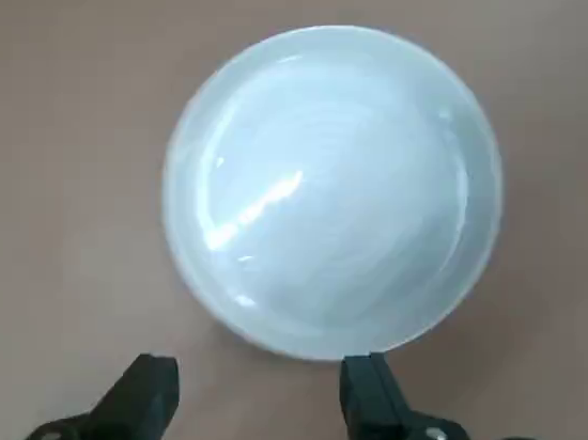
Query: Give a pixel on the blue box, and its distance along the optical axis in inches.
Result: Blue box not visible.
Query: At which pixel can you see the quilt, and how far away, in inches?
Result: Not in the image.
